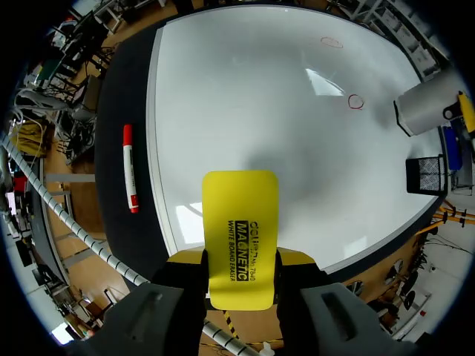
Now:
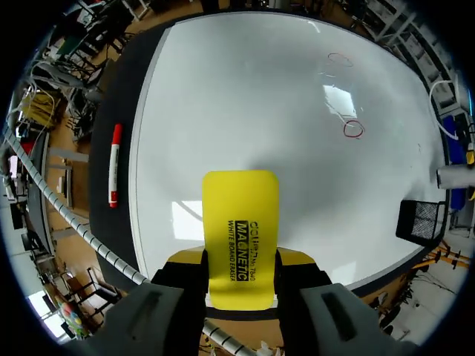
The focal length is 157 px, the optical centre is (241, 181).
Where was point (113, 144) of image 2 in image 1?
[125, 146]
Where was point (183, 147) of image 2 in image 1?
[209, 135]
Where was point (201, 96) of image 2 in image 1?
[217, 85]
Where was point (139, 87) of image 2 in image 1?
[144, 86]
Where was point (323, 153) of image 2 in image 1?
[336, 125]
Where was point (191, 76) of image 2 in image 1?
[200, 68]
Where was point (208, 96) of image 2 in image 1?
[224, 85]
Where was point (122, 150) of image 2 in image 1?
[136, 150]
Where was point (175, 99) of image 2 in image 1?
[189, 90]
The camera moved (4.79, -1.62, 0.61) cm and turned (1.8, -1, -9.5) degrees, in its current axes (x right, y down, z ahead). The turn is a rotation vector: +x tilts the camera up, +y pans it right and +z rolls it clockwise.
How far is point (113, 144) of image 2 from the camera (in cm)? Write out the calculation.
Match in image 1: (125, 146)
Lens distortion: too large to triangulate
Depth ≈ 19.6 cm
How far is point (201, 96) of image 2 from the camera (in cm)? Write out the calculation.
Match in image 1: (217, 85)
Lens distortion: too large to triangulate
Depth ≈ 19.4 cm
